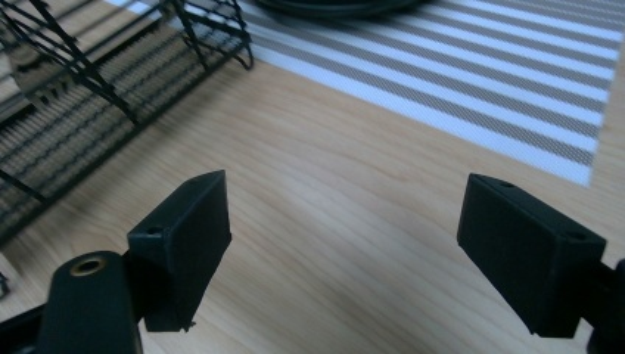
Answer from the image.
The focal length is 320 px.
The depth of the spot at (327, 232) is 172 millimeters.
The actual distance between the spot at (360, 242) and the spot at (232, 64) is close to 174 millimeters.
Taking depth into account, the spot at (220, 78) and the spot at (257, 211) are 120 millimeters apart.
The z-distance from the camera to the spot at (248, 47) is 236 millimeters.
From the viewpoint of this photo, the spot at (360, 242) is 168 millimeters away.
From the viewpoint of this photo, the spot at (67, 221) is 189 millimeters away.
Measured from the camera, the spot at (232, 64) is 253 millimeters away.
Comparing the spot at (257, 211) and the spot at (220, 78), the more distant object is the spot at (220, 78).
